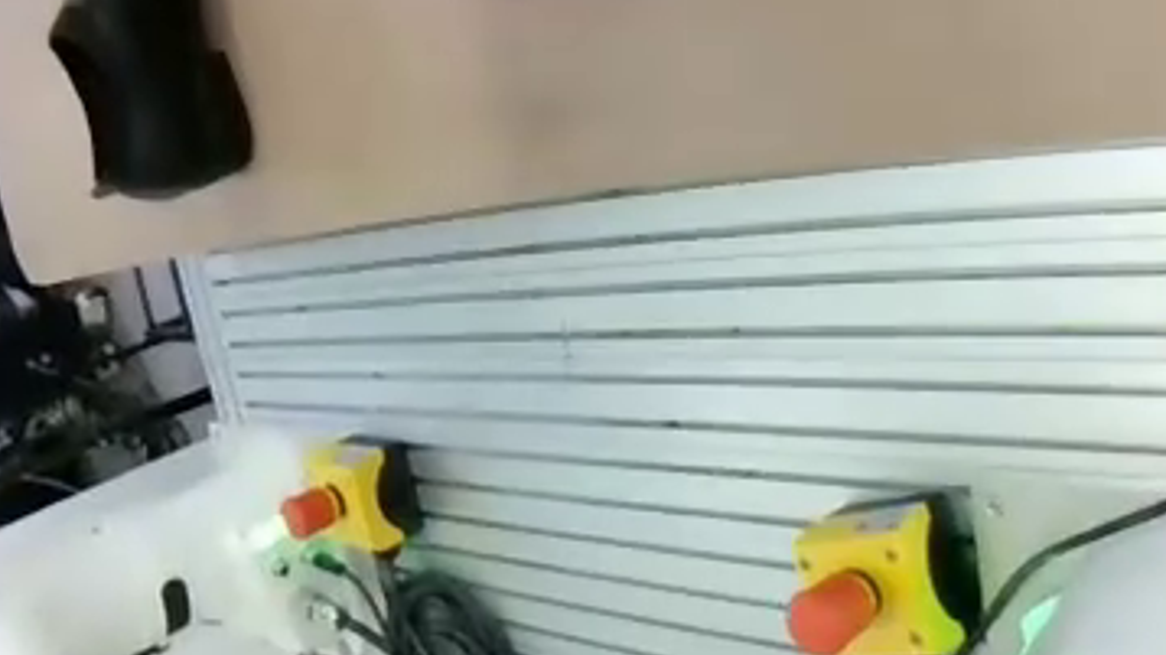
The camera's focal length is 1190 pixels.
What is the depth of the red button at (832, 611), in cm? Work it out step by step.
True size ≈ 4.9 cm
Opposite edges: (798, 646), (865, 579)
Size in pixels = √((865 − 798)² + (646 − 579)²) = 95 px
Depth = focal length × true size ÷ size in pixels = 1190 × 4.9 ÷ 95 = 61.4 cm
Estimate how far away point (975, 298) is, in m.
0.585
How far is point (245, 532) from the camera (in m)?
0.977
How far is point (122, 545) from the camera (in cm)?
92.0
